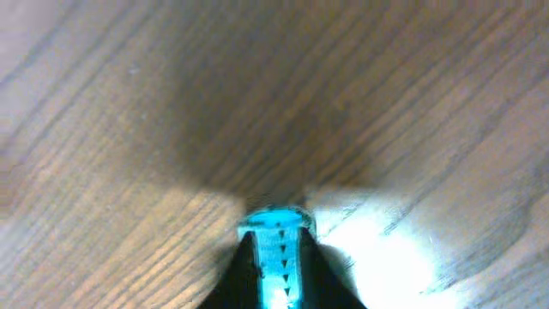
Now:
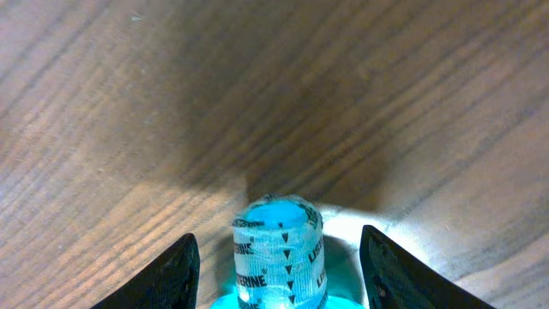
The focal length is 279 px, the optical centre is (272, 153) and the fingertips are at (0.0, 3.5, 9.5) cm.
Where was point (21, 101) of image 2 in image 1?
[35, 150]
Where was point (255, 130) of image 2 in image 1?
[247, 162]
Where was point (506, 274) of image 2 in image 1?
[491, 279]
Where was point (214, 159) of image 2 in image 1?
[211, 190]
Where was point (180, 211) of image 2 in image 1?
[184, 241]
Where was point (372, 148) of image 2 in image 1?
[353, 172]
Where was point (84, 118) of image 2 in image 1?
[92, 161]
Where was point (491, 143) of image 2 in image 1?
[460, 159]
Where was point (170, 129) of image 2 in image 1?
[170, 166]
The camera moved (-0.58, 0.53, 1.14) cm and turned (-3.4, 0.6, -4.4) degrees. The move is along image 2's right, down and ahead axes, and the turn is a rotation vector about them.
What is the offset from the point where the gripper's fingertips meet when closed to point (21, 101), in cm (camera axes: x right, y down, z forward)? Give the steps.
In image 1: (35, 150)
Lens distortion: small
With the camera's turn undone = (35, 150) rotated by (3.4, -0.6, 4.4) degrees = (30, 115)
Shift in y = 115 - 101 = 14 px
Pixels from centre = 115 - 153 = -38 px
Depth = (focal length * move down - pixels from centre * move ahead) / shift = (279 * 0.53 - (-38) * 1.14) / 14 = (147.87 - (-43.32)) / 14 = 191.19 / 14 = 13.7 cm
Right of the camera = (x - centre x) * depth / focal length = (21 - 272) * 13.7 / 279 = -12.3 cm
Down from the camera = (y - centre y) * depth / focal length = (101 - 153) * 13.7 / 279 = -2.6 cm
Offset = (right, down, depth) - fingertips = (-12.3, -2.6, 13.7) - (0.0, 3.5, 9.5) = (-12.3, -6.1, 4.2) cm
Between the fingers? no
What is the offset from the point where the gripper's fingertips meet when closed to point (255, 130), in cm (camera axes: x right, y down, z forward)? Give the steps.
In image 1: (247, 162)
Lens distortion: small
With the camera's turn undone = (247, 162) rotated by (3.4, -0.6, 4.4) degrees = (244, 143)
Shift in y = 143 - 130 = 13 px
Pixels from centre = 143 - 153 = -10 px
Depth = (focal length * move down - pixels from centre * move ahead) / shift = (279 * 0.53 - (-10) * 1.14) / 13 = (147.87 - (-11.4)) / 13 = 159.27 / 13 = 12.3 cm
Right of the camera = (x - centre x) * depth / focal length = (255 - 272) * 12.3 / 279 = -0.7 cm
Down from the camera = (y - centre y) * depth / focal length = (130 - 153) * 12.3 / 279 = -1.0 cm
Offset = (right, down, depth) - fingertips = (-0.7, -1.0, 12.3) - (0.0, 3.5, 9.5) = (-0.7, -4.5, 2.8) cm
Between the fingers? no
